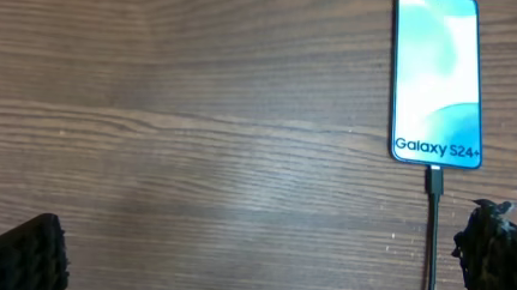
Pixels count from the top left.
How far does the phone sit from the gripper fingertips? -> Close to 11.6 inches.
